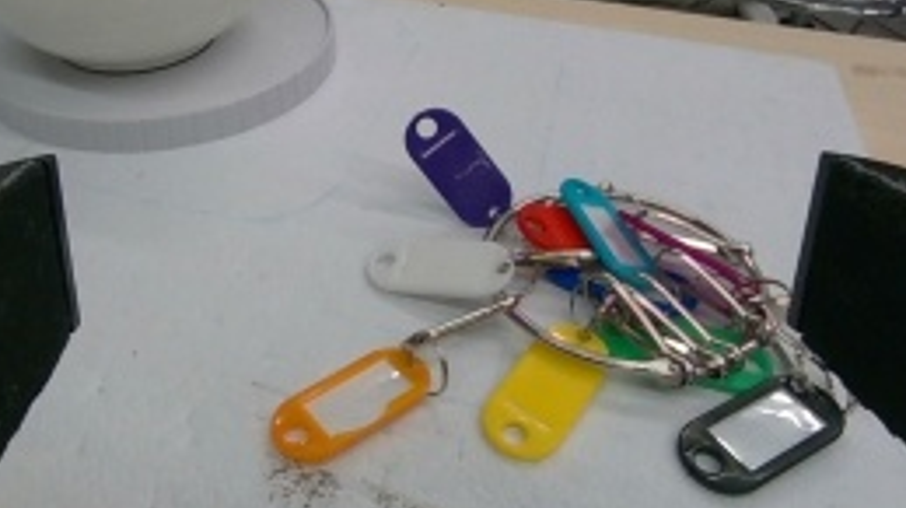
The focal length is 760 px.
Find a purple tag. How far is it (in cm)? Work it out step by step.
Position in the image: (459, 162)
Edge pixels: (434, 184), (481, 147)
Apparent span = sqrt((481 - 434)^2 + (184 - 147)^2) = 60 px
Real span ≈ 2.0 cm
Depth = focal length * real span / apparent span = 760 * 2.0 / 60 = 25.3 cm
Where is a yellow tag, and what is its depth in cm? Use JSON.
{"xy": [543, 397], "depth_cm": 20.7}
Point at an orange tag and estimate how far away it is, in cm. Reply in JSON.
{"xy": [355, 404], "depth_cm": 20.6}
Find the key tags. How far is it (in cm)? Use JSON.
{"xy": [589, 296], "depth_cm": 23.4}
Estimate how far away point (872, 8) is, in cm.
93.3
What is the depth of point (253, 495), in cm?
18.6
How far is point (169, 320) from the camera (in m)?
0.233
